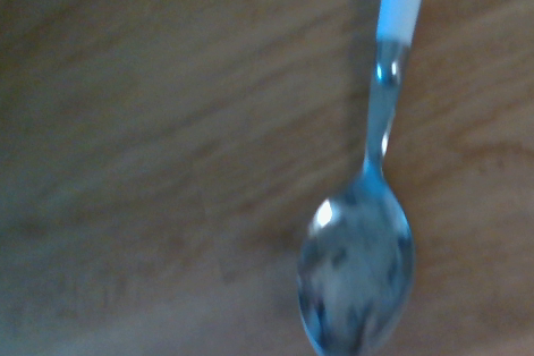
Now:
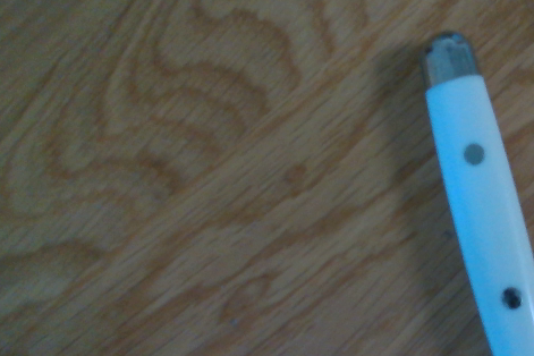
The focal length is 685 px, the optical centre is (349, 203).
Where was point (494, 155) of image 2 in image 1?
out of view
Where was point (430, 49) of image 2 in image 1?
out of view
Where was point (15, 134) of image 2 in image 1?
out of view
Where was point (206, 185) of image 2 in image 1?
out of view
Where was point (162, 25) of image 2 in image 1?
out of view
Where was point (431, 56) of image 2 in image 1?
out of view
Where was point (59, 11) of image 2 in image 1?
out of view
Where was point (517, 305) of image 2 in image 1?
out of view
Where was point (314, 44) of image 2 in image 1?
out of view
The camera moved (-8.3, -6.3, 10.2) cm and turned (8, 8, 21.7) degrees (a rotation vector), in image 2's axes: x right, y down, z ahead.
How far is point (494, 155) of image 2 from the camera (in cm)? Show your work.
Same point in image 1: out of view, so can't triangulate
Estimated depth ≈ 17.7 cm
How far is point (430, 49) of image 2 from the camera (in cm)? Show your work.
Same point in image 1: out of view, so can't triangulate
Estimated depth ≈ 18.7 cm
